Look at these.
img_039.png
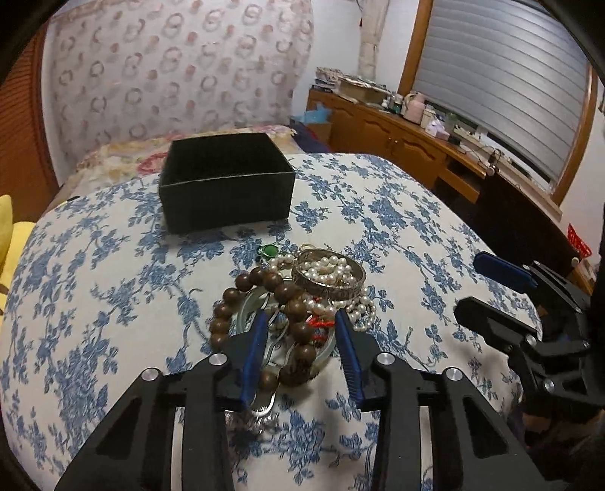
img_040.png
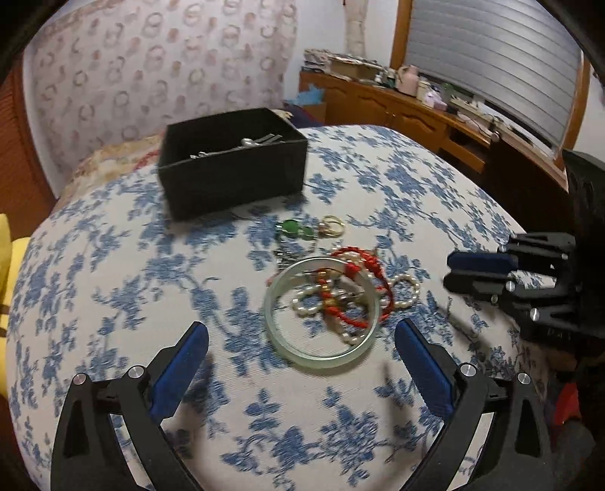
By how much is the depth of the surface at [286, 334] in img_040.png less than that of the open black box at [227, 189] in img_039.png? 61 mm
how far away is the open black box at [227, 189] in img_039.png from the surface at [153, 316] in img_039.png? Roughly 125 mm
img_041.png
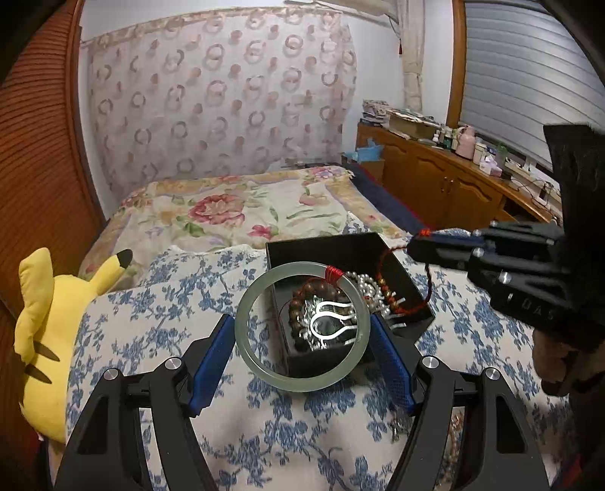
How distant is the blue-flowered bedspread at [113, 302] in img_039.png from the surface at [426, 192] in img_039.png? Roughly 477 mm
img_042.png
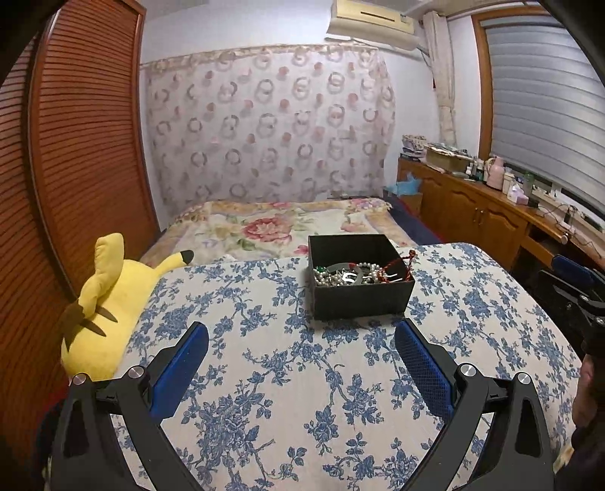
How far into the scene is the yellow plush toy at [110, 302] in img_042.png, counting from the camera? Roughly 415 mm
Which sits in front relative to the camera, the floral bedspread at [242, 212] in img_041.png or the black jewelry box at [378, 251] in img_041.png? The black jewelry box
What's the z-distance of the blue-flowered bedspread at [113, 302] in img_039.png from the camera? Roughly 144 mm
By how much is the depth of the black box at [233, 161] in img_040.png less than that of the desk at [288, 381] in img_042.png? 51 mm
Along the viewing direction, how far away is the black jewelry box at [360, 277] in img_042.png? Roughly 301 mm
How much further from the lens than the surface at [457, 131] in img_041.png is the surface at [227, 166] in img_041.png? Roughly 591 mm
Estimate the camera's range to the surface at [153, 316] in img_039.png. Roughly 147 mm
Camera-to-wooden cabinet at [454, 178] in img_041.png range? Roughly 1168 mm
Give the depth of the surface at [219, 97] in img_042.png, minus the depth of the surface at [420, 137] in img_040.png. 445 mm
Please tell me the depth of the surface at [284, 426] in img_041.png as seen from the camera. Roughly 150 mm
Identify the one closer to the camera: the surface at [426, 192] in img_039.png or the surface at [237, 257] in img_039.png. The surface at [237, 257] in img_039.png
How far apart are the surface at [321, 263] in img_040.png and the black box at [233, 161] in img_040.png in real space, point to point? Roughly 104 mm
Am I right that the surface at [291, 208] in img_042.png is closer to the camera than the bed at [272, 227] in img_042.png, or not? No
